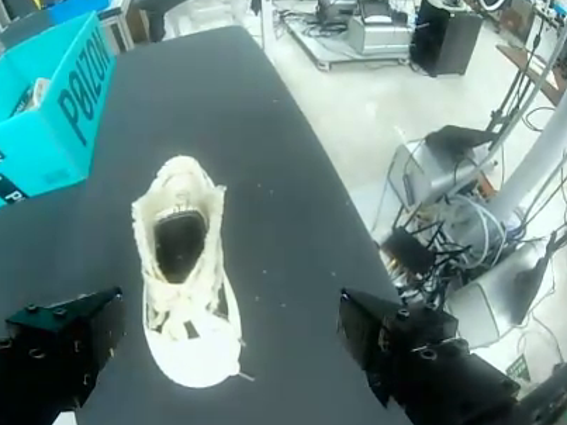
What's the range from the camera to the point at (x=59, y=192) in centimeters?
Approx. 37.7 cm.
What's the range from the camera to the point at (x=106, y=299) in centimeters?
Approx. 8.3 cm.
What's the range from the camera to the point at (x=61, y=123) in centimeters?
Approx. 31.6 cm.
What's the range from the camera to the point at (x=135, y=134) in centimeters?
Approx. 44.3 cm.
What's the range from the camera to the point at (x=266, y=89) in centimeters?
Approx. 51.1 cm.
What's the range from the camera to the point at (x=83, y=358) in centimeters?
Approx. 6.3 cm.
